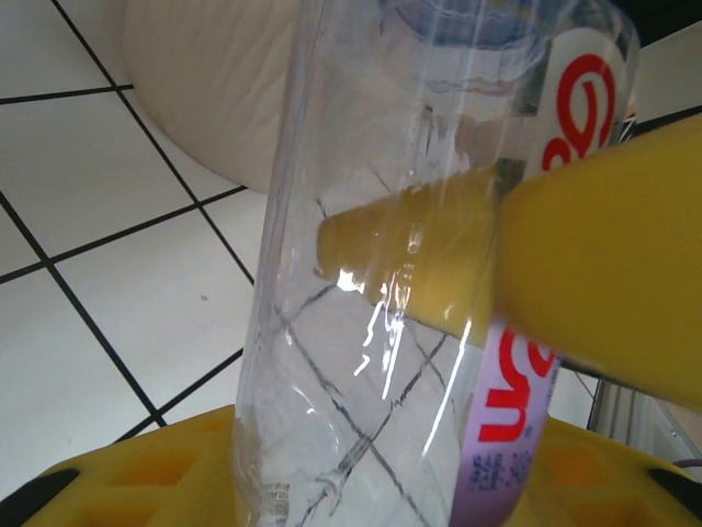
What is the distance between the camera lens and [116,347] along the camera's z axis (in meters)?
0.23

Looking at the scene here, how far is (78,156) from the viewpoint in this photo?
0.26 metres

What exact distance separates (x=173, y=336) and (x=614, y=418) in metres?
0.53

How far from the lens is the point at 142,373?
0.23 m

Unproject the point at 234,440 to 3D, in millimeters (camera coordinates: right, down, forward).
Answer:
(-19, 30, 73)

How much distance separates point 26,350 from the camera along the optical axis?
0.21m

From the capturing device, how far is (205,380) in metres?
0.25

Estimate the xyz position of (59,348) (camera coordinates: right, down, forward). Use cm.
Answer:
(-14.5, 4.1, 21.6)

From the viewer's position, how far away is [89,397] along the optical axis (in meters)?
0.21

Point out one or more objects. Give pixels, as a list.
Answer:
- clear bottle (362, 329)

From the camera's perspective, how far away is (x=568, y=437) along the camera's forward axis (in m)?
0.07

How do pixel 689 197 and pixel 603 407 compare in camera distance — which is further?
pixel 603 407

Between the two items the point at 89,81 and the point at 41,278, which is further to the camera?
the point at 89,81

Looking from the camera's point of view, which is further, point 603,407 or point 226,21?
point 603,407

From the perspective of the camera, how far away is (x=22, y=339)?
0.21 m

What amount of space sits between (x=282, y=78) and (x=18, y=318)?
0.18 m

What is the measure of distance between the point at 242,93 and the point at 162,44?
58mm

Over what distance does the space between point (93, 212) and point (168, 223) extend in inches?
1.69
